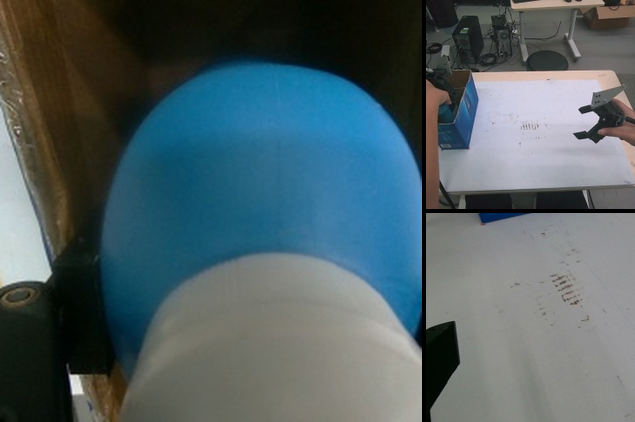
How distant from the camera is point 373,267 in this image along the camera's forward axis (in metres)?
0.069

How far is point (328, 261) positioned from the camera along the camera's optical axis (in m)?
0.065

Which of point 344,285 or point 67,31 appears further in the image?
point 67,31

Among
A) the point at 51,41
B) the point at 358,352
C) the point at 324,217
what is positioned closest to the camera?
the point at 358,352

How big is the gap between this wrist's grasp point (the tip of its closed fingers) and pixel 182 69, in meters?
0.145

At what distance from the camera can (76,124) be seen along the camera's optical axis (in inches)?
3.25

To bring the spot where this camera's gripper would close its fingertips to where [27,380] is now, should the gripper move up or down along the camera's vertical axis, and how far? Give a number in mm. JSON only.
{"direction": "down", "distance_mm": 17}

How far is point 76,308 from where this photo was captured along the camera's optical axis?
0.078m

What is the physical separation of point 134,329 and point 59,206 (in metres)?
0.028

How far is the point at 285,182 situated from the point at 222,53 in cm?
17.8

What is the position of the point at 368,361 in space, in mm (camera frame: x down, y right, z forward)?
(18, 19, 45)

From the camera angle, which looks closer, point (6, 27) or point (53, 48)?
point (6, 27)

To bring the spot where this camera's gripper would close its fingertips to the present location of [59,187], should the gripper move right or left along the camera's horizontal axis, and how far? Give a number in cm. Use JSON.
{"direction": "left", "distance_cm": 3.6}

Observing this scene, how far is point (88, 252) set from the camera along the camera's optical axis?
0.257 feet

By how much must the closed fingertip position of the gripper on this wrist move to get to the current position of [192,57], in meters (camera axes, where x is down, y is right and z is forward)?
(-0.097, -0.018, 0.108)

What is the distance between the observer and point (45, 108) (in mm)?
79

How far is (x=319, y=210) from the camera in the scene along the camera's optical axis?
6.6 cm

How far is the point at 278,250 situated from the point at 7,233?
10.36 inches

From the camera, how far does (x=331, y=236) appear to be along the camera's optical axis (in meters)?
0.066

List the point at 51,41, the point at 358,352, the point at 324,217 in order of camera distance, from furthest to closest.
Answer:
the point at 51,41, the point at 324,217, the point at 358,352

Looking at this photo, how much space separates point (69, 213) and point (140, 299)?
0.022 meters

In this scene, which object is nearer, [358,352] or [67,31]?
[358,352]

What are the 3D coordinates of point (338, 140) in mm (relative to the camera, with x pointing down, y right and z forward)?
(-13, 22, 68)

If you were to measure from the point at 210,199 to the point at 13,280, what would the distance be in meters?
0.276

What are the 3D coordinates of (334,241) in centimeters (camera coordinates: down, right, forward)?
(0.5, 2.1, 6.6)

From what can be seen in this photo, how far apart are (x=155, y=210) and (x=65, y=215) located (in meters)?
0.018

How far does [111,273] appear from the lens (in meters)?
0.075
